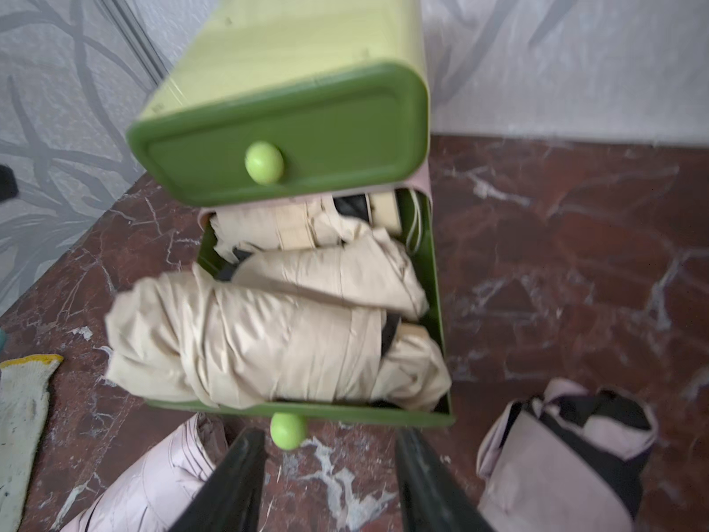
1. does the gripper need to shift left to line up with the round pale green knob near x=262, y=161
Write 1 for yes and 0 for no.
1
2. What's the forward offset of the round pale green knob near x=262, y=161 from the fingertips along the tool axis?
0.130 metres
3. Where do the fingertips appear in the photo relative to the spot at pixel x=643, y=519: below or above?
above
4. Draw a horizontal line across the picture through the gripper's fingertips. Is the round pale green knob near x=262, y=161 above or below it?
above
